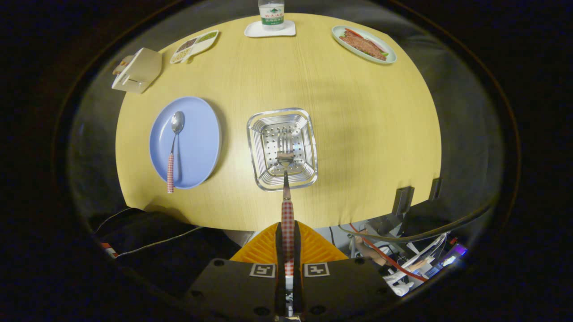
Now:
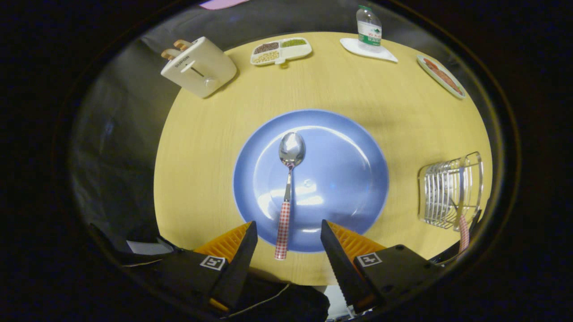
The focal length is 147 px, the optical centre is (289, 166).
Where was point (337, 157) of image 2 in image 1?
[197, 124]
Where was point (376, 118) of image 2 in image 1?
[231, 91]
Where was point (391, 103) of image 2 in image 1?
[252, 75]
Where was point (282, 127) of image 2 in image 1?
[172, 110]
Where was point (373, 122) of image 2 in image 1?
[227, 95]
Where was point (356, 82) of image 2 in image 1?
[230, 63]
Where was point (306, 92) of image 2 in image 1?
[193, 80]
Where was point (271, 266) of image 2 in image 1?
[178, 203]
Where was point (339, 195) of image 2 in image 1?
[198, 149]
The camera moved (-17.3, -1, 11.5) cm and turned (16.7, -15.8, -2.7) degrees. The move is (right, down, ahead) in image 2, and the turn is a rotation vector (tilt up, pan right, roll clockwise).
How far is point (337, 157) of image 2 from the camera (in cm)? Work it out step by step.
In image 1: (197, 124)
Lens distortion: too large to triangulate
Estimated depth ≈ 19.0 cm
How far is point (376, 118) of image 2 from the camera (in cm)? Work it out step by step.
In image 1: (231, 91)
Lens distortion: too large to triangulate
Estimated depth ≈ 19.3 cm
